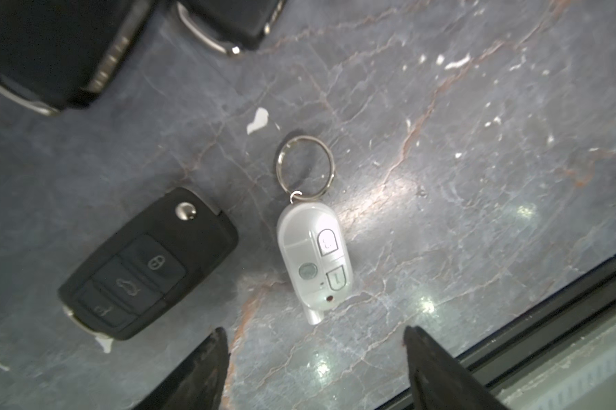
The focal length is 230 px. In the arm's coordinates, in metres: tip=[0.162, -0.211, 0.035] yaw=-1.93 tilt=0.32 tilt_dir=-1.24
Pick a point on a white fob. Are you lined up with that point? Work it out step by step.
White fob: at (316, 262)
Where the gripper would land: (307, 307)
Offset right in the image ≈ 0.004 m
Offset up in the image ≈ 0.023 m
Image right, in the arm's axes = (cos(yaw), sin(yaw)) = (cos(-1.93), sin(-1.93)) = (-0.352, -0.936)
Image up, in the arm's axes = (-sin(yaw), cos(yaw)) = (0.936, -0.352)
Move = offset right × image right + offset up × image up = 0.004 × (-0.352, -0.936) + 0.023 × (0.936, -0.352) = (0.020, -0.012) m
Goal = tip + move = (0.162, -0.211) + (0.020, -0.012) = (0.182, -0.223) m
Distance to move = √(0.020² + (-0.012)²) = 0.023 m
Lined up (within 0.02 m)? 0.023 ≥ 0.02, so no
